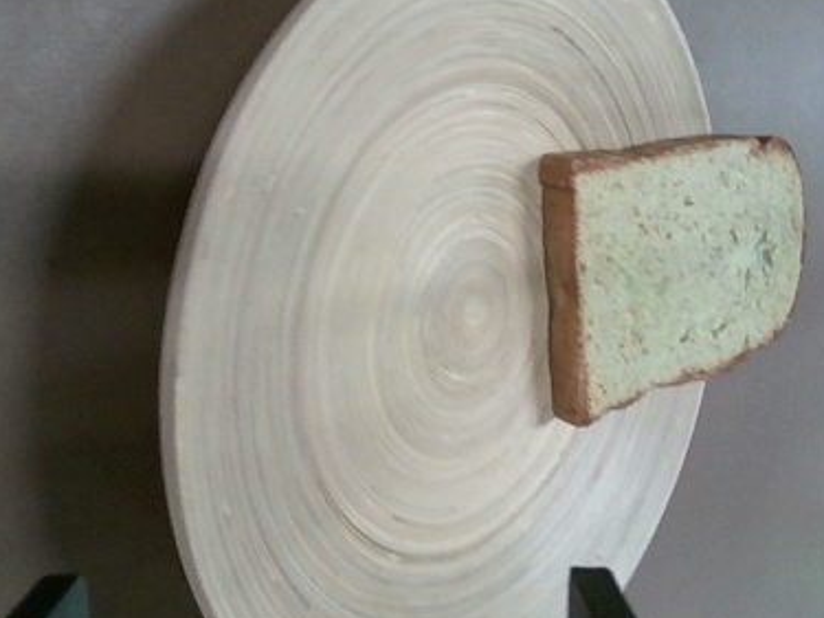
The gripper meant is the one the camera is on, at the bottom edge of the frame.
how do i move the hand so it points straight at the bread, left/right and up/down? Right: 13.6 cm, up: 4.3 cm
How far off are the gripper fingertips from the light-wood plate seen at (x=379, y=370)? ~13.9 cm
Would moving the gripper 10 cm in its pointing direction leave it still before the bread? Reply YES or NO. YES
